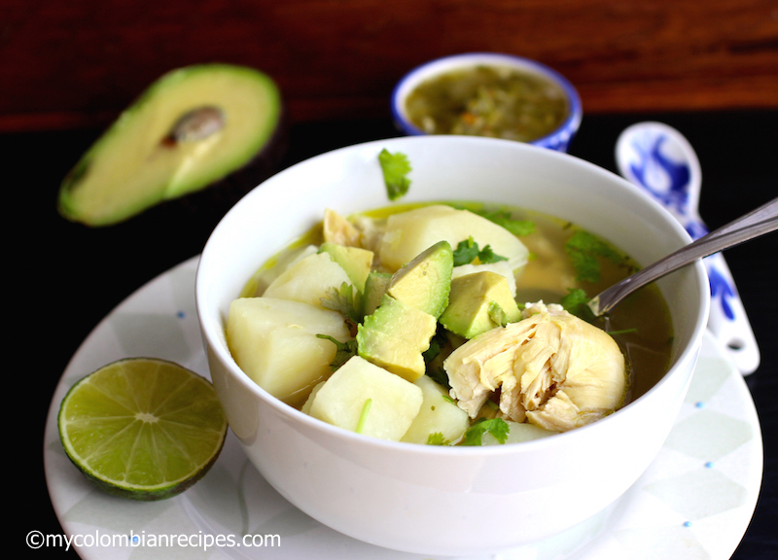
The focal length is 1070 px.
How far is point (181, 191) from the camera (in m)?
0.422
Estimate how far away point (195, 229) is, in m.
0.427
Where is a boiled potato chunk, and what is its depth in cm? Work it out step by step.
Location: (445, 229)
Edge pixels: (385, 233), (525, 247)
Apparent span = √((525 − 385)² + (247 − 233)²) = 141 px
True span ≈ 4.1 cm
Depth = focal length × true span ÷ apparent span = 1070 × 4.1 ÷ 141 = 31.1 cm
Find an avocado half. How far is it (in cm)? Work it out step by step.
Location: (175, 142)
Edge pixels: (58, 208), (276, 86)
Apparent span = √((276 − 58)² + (208 − 86)²) = 250 px
True span ≈ 10.2 cm
Depth = focal length × true span ÷ apparent span = 1070 × 10.2 ÷ 250 = 43.7 cm
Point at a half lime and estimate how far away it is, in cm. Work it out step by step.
Location: (143, 428)
Edge pixels: (57, 422), (225, 432)
Apparent span = √((225 − 57)² + (432 − 422)²) = 168 px
True span ≈ 4.6 cm
Depth = focal length × true span ÷ apparent span = 1070 × 4.6 ÷ 168 = 29.3 cm
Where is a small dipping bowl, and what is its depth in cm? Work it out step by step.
Location: (494, 62)
Edge pixels: (399, 82), (580, 103)
Apparent span = √((580 − 399)² + (103 − 82)²) = 182 px
True span ≈ 7.8 cm
Depth = focal length × true span ÷ apparent span = 1070 × 7.8 ÷ 182 = 45.9 cm
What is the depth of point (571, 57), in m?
0.521
